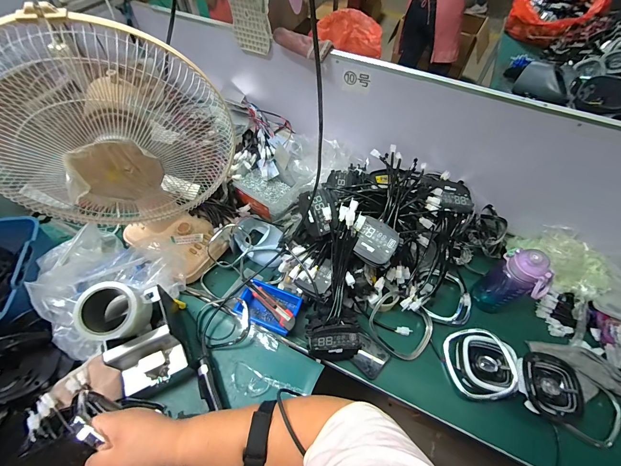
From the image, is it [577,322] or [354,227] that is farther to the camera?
[577,322]

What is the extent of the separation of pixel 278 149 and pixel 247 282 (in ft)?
1.383

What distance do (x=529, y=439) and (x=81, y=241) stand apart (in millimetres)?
1190

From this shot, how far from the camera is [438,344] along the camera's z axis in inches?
28.66

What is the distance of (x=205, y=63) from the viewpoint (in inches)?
34.57

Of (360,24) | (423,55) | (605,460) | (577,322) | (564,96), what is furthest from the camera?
(423,55)

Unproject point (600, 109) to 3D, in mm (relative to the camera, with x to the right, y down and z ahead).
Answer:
(767, -327, 769)

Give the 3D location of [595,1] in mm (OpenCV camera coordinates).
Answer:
(1517, -1230, 1546)

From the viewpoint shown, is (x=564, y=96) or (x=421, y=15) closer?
(x=564, y=96)

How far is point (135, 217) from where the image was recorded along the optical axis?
690mm

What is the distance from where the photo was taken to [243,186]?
892mm

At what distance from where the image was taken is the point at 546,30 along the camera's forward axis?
153.9 cm

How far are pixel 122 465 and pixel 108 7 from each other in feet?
3.460

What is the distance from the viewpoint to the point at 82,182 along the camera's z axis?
1.544 feet

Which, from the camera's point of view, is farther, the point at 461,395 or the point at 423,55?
the point at 423,55

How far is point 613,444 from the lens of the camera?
61.0 cm

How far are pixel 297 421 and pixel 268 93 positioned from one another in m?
0.904

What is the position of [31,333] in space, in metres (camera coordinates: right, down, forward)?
(-0.613, 0.222, 0.640)

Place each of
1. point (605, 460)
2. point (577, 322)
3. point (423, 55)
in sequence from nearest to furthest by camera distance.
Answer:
point (605, 460), point (577, 322), point (423, 55)

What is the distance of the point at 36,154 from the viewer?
506 millimetres

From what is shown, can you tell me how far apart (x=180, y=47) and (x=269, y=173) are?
42.6 centimetres

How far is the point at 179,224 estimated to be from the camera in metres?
0.828

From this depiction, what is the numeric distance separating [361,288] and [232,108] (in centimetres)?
67.2
